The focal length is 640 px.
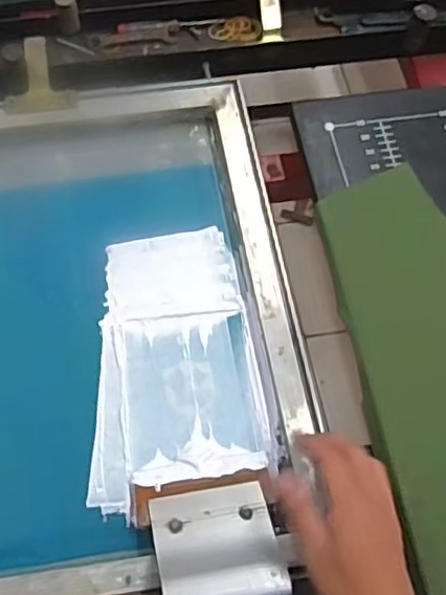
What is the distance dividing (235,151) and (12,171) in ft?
0.800

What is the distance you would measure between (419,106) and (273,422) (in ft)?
1.379

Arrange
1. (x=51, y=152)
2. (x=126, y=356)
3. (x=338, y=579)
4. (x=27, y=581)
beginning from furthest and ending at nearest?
(x=51, y=152) → (x=126, y=356) → (x=27, y=581) → (x=338, y=579)

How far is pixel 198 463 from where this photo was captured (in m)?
0.585

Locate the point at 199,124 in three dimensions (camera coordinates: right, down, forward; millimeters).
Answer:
(-29, -192, 705)

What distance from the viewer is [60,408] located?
0.608 metres

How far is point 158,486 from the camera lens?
574 millimetres

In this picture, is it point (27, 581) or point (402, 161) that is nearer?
point (27, 581)

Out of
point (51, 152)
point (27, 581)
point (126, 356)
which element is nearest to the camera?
point (27, 581)

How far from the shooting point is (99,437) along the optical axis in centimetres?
59.4

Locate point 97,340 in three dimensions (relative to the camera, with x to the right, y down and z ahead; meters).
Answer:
(-0.127, 0.043, 0.626)

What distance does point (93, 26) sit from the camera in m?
0.744

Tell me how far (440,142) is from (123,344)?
430mm

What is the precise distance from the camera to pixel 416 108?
2.554 feet

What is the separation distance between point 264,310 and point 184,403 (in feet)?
0.389

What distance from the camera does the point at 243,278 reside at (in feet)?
2.191

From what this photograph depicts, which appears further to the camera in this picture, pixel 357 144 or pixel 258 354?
pixel 357 144

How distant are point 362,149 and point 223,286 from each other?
23.4 cm

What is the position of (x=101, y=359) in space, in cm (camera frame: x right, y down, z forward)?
(-12.2, 6.1, 62.1)

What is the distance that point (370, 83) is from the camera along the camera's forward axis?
1.780 m

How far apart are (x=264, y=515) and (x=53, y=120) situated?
45.9 centimetres

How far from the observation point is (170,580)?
20.09 inches

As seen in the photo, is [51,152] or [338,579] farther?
[51,152]
